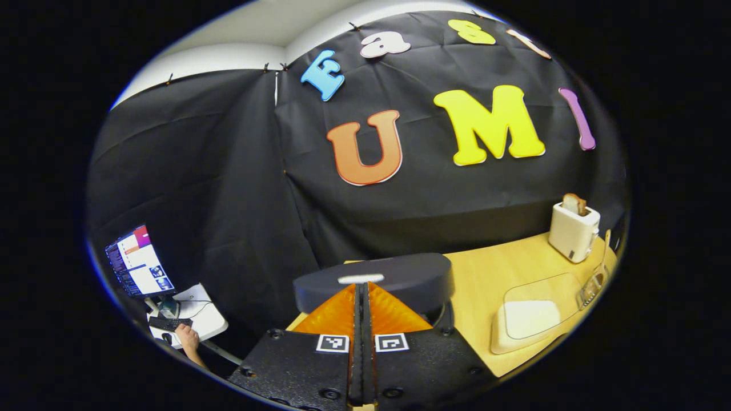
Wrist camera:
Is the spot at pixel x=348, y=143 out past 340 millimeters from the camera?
Yep
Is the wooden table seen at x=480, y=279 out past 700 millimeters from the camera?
Nope
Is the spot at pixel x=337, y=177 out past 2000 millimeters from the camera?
Nope
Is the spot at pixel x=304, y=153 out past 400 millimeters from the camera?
Yep
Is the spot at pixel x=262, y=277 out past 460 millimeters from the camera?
Yep
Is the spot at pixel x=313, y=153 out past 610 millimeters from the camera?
Yep
